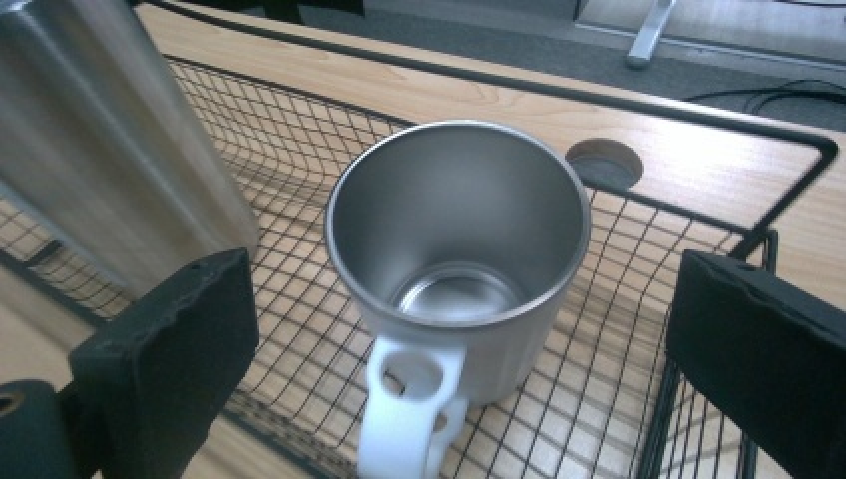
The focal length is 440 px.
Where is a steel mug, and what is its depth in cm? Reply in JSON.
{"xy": [459, 248], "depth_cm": 22.1}
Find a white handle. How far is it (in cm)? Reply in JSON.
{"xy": [404, 414], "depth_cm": 11.8}
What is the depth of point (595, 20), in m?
1.55
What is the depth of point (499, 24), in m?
1.60
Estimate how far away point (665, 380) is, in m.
0.20
